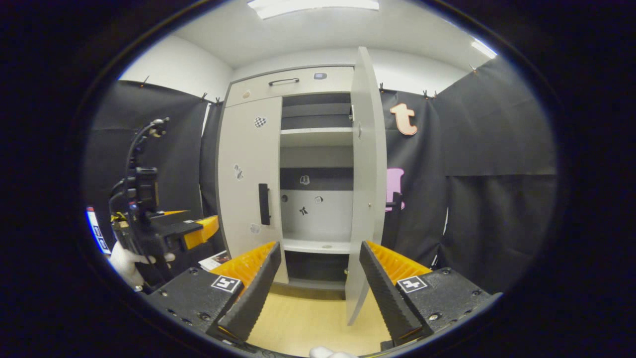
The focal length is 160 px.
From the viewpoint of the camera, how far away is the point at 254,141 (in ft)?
1.579

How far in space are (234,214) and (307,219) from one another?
430 millimetres

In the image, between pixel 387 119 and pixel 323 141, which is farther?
pixel 387 119

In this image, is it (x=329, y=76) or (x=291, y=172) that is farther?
(x=291, y=172)

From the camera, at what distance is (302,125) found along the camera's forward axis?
75.9 cm

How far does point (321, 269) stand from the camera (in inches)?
26.72

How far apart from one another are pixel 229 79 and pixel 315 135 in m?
1.611

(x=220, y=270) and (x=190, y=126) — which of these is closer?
(x=220, y=270)

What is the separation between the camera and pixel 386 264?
0.332ft

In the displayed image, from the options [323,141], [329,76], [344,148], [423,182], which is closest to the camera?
[329,76]

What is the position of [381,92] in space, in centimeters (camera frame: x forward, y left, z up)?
(99.5, -49.4, 80.2)

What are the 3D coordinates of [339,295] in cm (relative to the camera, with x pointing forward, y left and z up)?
(58.9, -10.1, -62.5)

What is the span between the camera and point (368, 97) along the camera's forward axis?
0.220 m

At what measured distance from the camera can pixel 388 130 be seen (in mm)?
960

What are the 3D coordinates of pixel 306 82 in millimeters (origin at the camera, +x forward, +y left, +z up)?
(461, 43, 403)

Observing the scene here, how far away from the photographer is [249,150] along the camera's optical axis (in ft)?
1.586

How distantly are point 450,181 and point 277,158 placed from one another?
1124 mm

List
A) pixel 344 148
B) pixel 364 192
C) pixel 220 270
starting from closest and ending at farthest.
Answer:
pixel 220 270 → pixel 364 192 → pixel 344 148

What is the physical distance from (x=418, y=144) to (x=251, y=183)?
3.480 feet

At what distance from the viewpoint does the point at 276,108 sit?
0.474 metres

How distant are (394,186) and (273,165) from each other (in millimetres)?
784

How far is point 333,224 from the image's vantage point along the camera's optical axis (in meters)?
0.827

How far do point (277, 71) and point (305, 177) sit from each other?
0.598m
